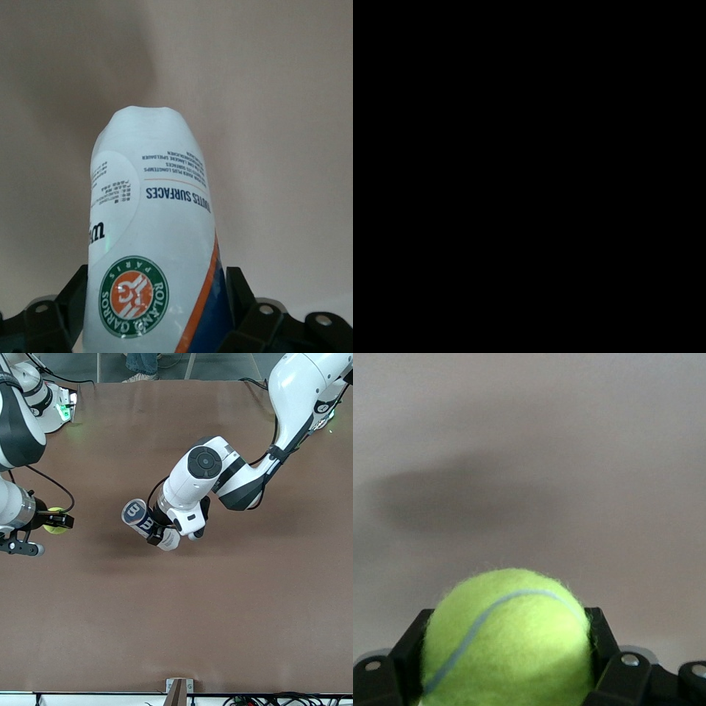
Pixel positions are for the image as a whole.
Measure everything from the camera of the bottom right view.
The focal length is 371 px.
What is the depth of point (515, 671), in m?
0.114
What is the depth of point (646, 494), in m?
0.413
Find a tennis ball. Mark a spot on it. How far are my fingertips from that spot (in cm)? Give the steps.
Where the fingertips would meet: at (511, 622), depth: about 16.4 cm
Tennis ball: at (506, 639), depth: about 11.8 cm
Ahead = object depth - fingertip depth = 11.8 - 16.4 = -4.6 cm
Right of the fingertips: about 0.2 cm
Down from the fingertips: about -1.1 cm
Straight-line distance = sqrt(ahead^2 + right^2 + down^2) = sqrt((-4.6)^2 + 0.2^2 + (-1.1)^2) = 4.7 cm
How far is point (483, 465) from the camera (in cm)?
41.3
